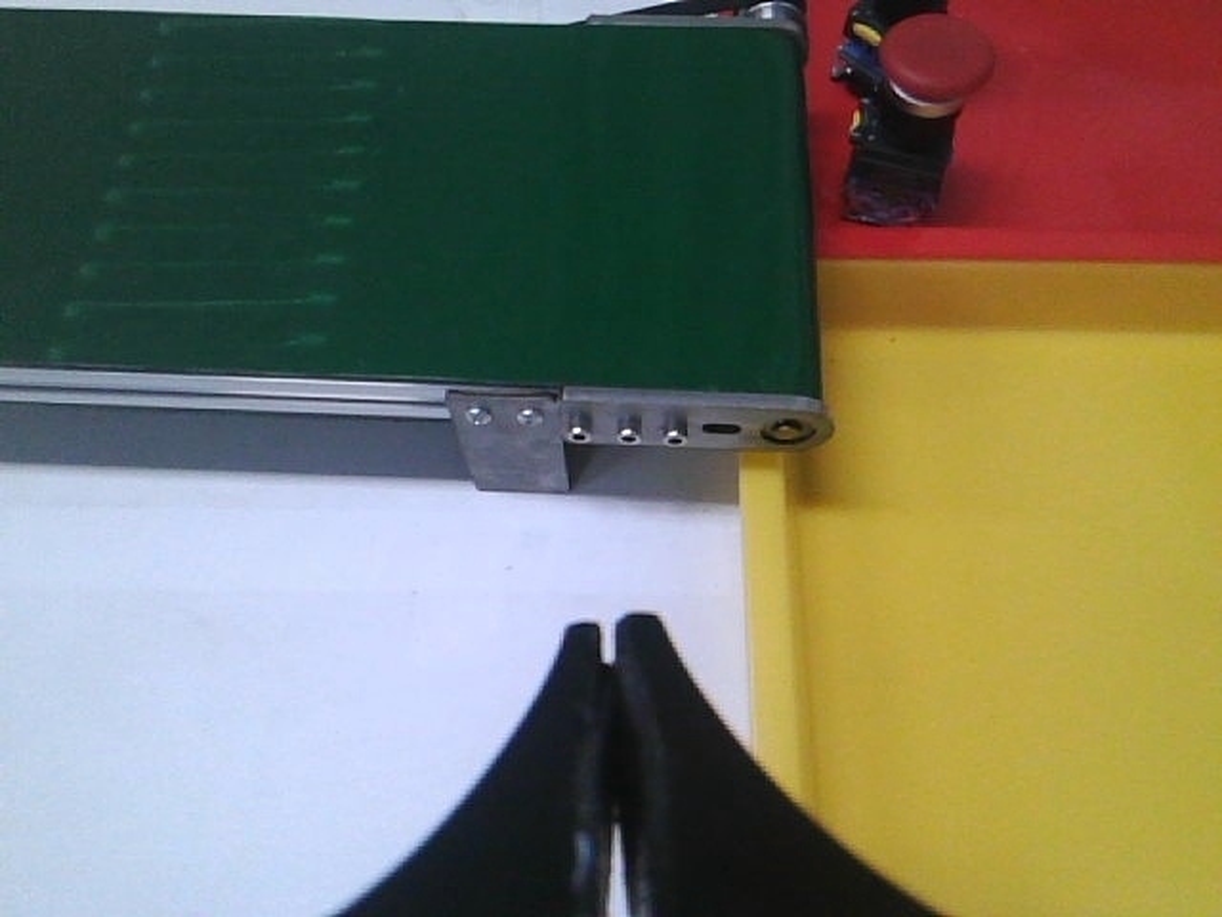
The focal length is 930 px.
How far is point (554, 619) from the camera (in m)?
0.32
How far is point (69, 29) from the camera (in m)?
0.35
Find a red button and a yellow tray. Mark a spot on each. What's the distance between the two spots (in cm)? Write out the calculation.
Red button: pixel (936, 56), depth ≈ 32.2 cm
Yellow tray: pixel (986, 574), depth ≈ 32.0 cm
Offset across the image ≈ 17.7 cm
Depth offset = 32.2 - 32.0 = 0.2 cm
Total distance = √(offset across the image² + depth offset²) = √(17.7² + 0.2²) = 17.7 cm
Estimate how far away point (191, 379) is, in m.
0.28
